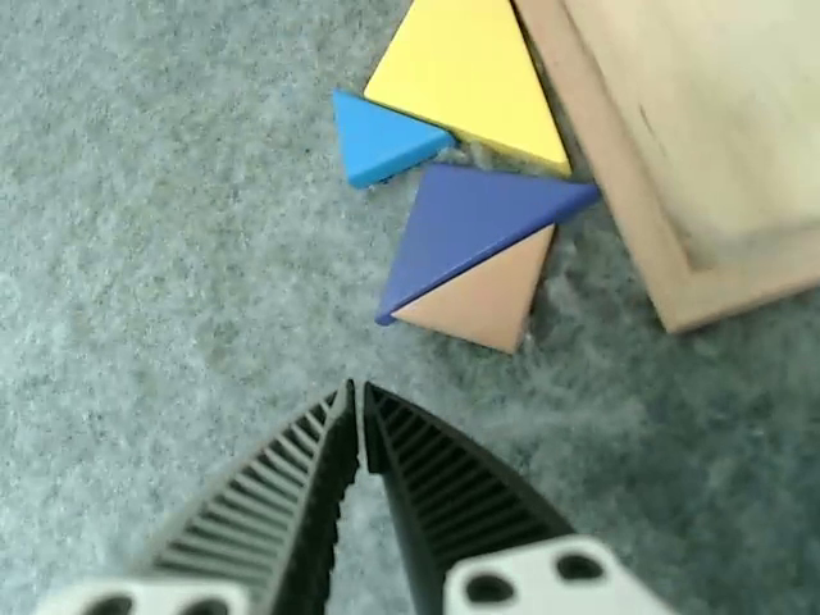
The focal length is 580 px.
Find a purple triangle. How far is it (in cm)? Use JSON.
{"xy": [474, 217], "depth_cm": 15.1}
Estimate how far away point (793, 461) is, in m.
0.121
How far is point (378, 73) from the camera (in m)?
0.179
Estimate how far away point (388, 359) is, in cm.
16.4
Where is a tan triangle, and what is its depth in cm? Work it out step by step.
Position in the image: (482, 301)
Endpoints: (472, 268), (517, 348)
Size in the image = sqrt((517 - 472)^2 + (348 - 268)^2) = 92 px
Real size ≈ 2.4 cm
Distance from the camera = focal length * real size / size in the image = 580 * 2.4 / 92 = 15.1 cm
